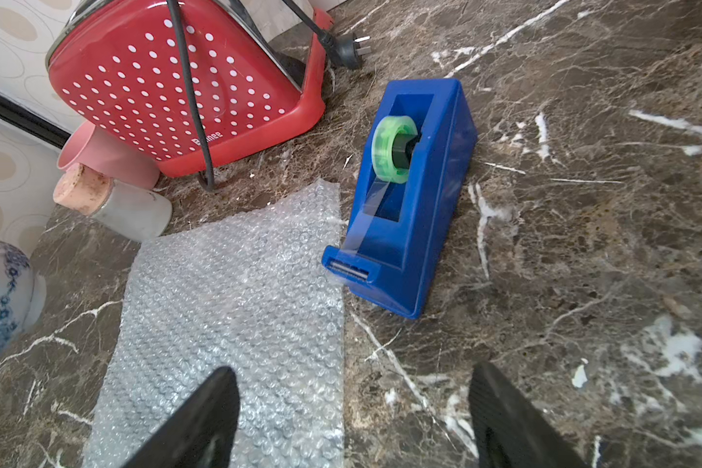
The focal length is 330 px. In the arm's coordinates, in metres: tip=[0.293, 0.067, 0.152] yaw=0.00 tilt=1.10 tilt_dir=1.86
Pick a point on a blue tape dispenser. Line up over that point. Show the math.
Blue tape dispenser: pixel (424, 136)
Where the gripper would land: (465, 400)
Gap right in the image ≈ 0.012 m (as if seen from straight overhead; perspective puts the point's pixel left of the landing spot)
Gap up in the image ≈ 0.139 m
Image right, in the arm's axes = (cos(yaw), sin(yaw)) = (cos(0.00), sin(0.00)) = (1.000, 0.000)
Image up, in the arm's axes = (-sin(yaw), cos(yaw)) = (0.000, 1.000)
Move = gap right · image right + gap up · image up = 0.012 · (1.000, 0.000) + 0.139 · (0.000, 1.000) = (0.012, 0.139) m
New position = tip + move = (0.293, 0.067) + (0.012, 0.139) = (0.305, 0.206) m
Length of the move = √(0.012² + 0.139²) = 0.140 m
Lined up already (within 0.02 m)? 0.140 ≥ 0.02, so no
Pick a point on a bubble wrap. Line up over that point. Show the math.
Bubble wrap: pixel (232, 297)
Where the gripper would land: (465, 400)
Gap right in the image ≈ -0.217 m
Gap up in the image ≈ 0.085 m
Image right, in the arm's axes = (cos(yaw), sin(yaw)) = (cos(0.00), sin(0.00)) = (1.000, 0.000)
Image up, in the arm's axes = (-sin(yaw), cos(yaw)) = (0.000, 1.000)
Move = gap right · image right + gap up · image up = -0.217 · (1.000, 0.000) + 0.085 · (0.000, 1.000) = (-0.217, 0.085) m
New position = tip + move = (0.293, 0.067) + (-0.217, 0.085) = (0.076, 0.152) m
Length of the move = √((-0.217)² + 0.085²) = 0.233 m
Lined up already (within 0.02 m)? 0.233 ≥ 0.02, so no
